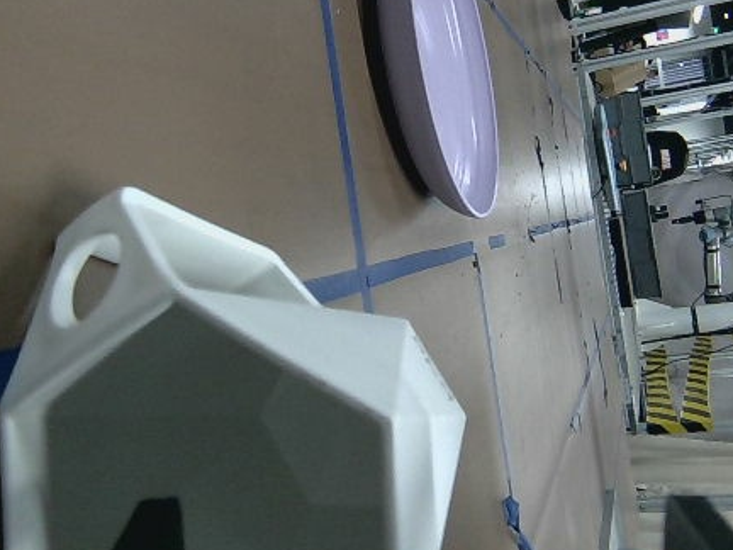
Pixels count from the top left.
Which is nearer in depth, the surface at (508, 187) or the surface at (304, 4)?
a. the surface at (508, 187) b. the surface at (304, 4)
=> b
distance from camera to the surface at (562, 376)?
a. 93.4 cm b. 52.9 cm
=> a
Estimate how far the surface at (408, 362) lies from the surface at (508, 187) in the physical scene.
a. 34.5 cm b. 59.5 cm c. 102.7 cm d. 177.4 cm
=> b
Estimate how far from the lens the surface at (477, 369) is.
a. 104.8 cm b. 53.0 cm
=> b
Could you estimate how far the surface at (408, 362) is from the camera?
a. 16.6 cm b. 25.9 cm c. 40.4 cm
=> a
distance from camera to the surface at (138, 48)?
a. 20.5 cm b. 91.9 cm c. 9.7 cm d. 43.4 cm
=> a
Where along the depth axis is the surface at (38, 80), counting from the camera?
a. 26.5 cm b. 16.9 cm
=> b
